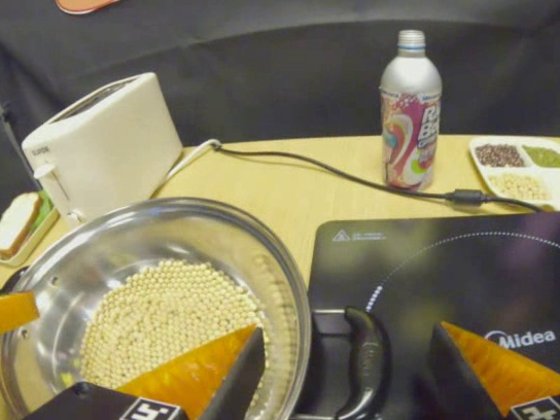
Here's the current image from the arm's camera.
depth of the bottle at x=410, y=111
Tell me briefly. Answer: About 29.7cm from the camera.
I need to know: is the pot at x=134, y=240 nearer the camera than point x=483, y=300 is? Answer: No.
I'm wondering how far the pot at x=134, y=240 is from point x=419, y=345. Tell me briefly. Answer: Roughly 25.8cm.
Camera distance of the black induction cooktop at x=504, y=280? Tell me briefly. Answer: Approximately 19.1cm.
